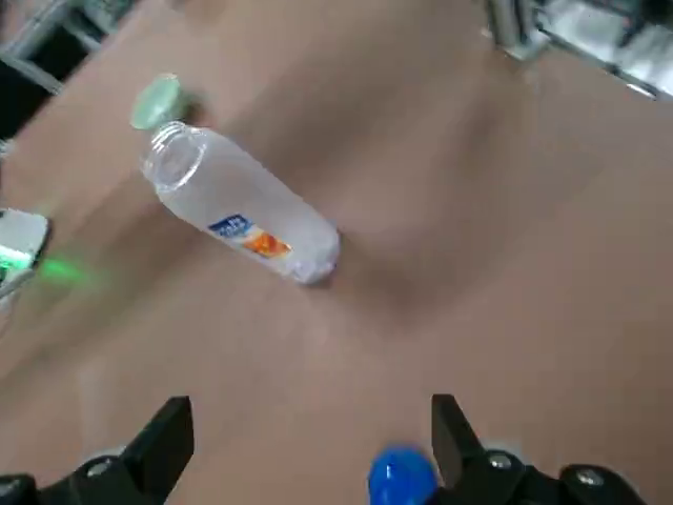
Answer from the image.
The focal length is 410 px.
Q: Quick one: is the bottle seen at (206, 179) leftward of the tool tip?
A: Yes
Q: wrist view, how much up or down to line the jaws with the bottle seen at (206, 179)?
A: 10 cm up
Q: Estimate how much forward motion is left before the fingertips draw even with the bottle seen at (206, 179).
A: 21 cm
